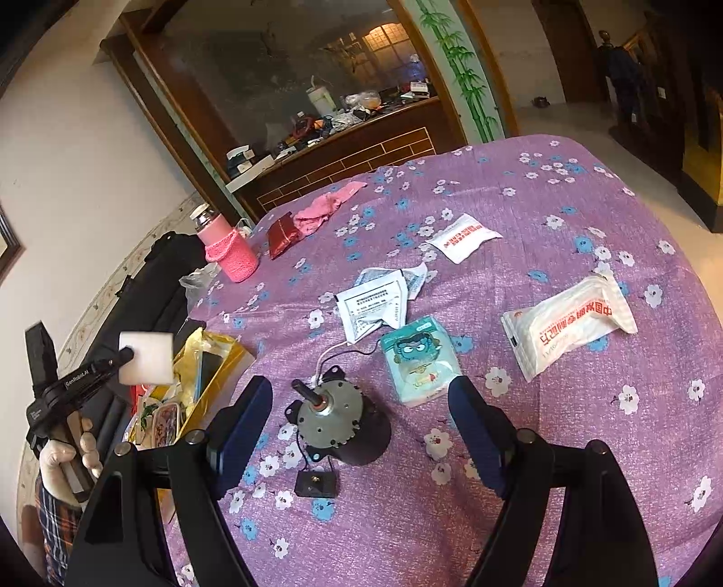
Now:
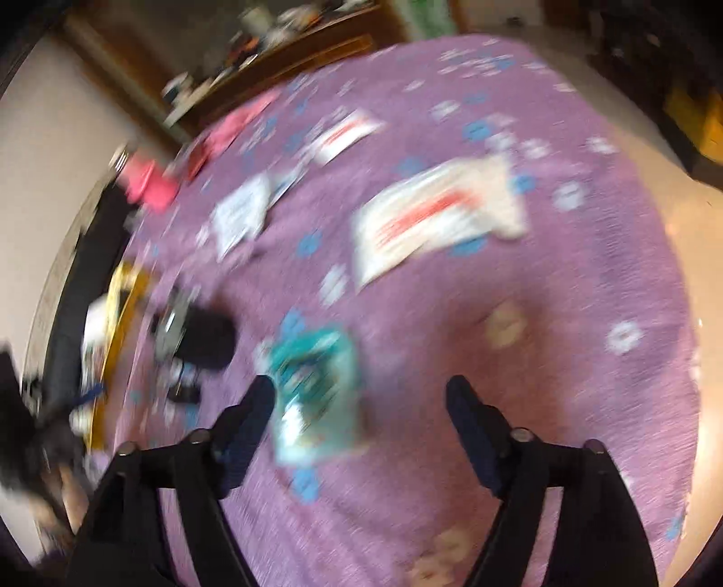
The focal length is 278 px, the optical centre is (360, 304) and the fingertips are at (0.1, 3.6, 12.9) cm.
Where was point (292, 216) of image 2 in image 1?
[435, 315]
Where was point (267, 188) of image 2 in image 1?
[404, 285]
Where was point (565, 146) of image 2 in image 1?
[645, 252]
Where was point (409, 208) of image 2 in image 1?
[562, 315]
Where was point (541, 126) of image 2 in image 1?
[626, 235]
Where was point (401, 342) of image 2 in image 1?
[566, 418]
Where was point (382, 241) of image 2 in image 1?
[544, 341]
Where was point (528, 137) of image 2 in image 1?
[620, 247]
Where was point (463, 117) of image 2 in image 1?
[568, 230]
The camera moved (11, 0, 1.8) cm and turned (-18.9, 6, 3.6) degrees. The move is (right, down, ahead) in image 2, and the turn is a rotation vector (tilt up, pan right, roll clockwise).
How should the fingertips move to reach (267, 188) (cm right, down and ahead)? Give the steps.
Match in image 1: (404, 285)
Lens distortion: too large to triangulate
Estimated depth ≈ 25.9 cm
Right of the camera ≈ -9.6 cm
Down from the camera ≈ -12.0 cm
From the fingertips = (right, down, depth) - fingertips = (-9.6, -12.0, 25.9) - (0.1, 3.6, 12.9) = (-9.7, -15.6, 13.0) cm
Would the fingertips close on that exact spot? no
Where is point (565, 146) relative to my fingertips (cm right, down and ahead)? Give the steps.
Match in image 1: (645, 252)
Lens distortion: too large to triangulate
Estimated depth ≈ 15.3 cm
Right of the camera ≈ 16.8 cm
Down from the camera ≈ -12.9 cm
From the fingertips = (right, down, depth) - fingertips = (16.8, -12.9, 15.3) - (0.1, 3.6, 12.9) = (16.7, -16.5, 2.4) cm
Would the fingertips close on that exact spot? no
